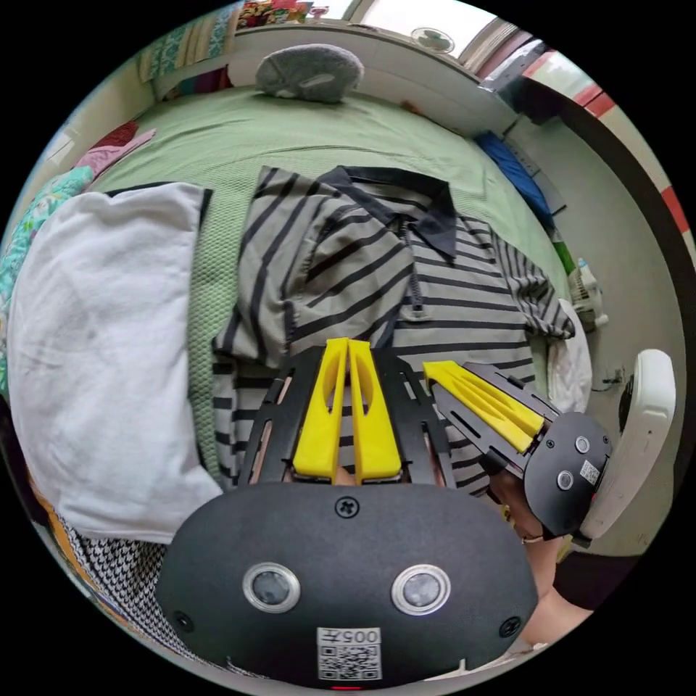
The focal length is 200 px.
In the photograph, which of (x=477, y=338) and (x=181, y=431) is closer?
(x=181, y=431)

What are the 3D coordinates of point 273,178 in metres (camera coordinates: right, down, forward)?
(-0.128, -0.282, 0.248)

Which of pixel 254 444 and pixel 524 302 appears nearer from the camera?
pixel 254 444

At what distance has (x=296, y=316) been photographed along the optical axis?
0.214 meters

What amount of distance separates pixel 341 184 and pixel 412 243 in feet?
0.558

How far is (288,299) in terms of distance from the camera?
246mm

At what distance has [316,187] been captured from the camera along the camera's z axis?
272 mm

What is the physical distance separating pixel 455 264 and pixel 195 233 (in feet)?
1.362

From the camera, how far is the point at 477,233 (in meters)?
0.370

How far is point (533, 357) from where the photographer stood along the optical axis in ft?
1.211

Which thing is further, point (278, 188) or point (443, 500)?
point (278, 188)

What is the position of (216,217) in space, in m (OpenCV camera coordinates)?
(-0.211, -0.208, 0.234)

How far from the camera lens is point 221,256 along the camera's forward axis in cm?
22.9

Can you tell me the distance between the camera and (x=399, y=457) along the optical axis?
0.066 metres

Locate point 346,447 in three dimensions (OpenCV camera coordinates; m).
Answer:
(-0.007, 0.121, 0.240)

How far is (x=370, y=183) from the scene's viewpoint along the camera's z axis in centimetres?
31.3

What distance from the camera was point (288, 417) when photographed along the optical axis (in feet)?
0.252

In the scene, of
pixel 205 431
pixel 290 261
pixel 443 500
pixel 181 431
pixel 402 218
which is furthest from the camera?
pixel 402 218

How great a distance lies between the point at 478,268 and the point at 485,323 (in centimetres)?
12.4

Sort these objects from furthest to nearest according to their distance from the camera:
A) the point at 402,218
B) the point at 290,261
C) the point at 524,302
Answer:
1. the point at 524,302
2. the point at 402,218
3. the point at 290,261

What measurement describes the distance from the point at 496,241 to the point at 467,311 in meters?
0.269

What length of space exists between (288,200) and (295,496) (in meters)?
0.371

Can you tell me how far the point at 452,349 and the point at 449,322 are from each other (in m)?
0.044
